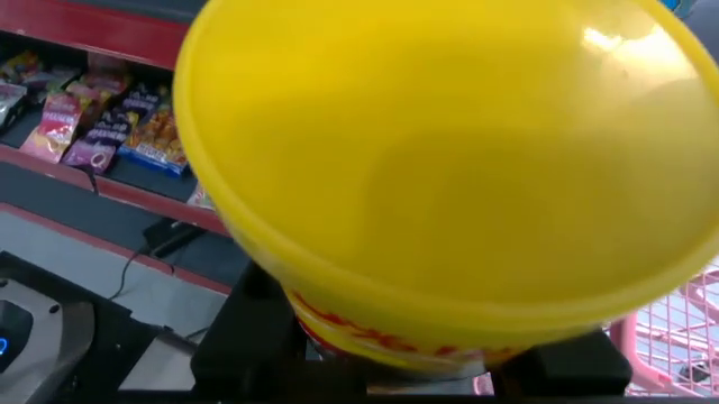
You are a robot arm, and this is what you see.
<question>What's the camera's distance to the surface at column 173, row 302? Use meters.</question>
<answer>1.139 m</answer>
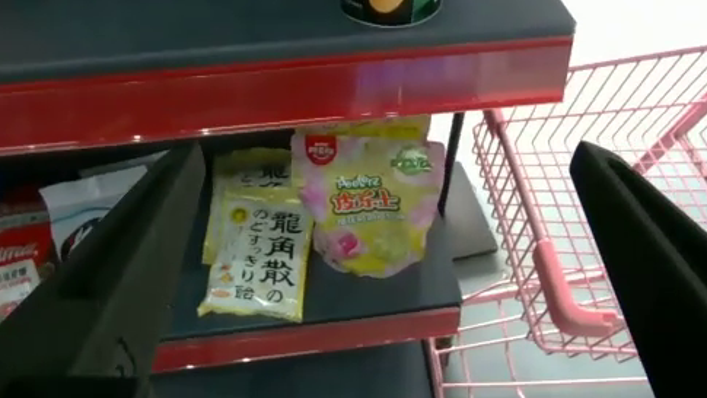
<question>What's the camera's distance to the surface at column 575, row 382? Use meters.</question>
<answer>1.037 m</answer>
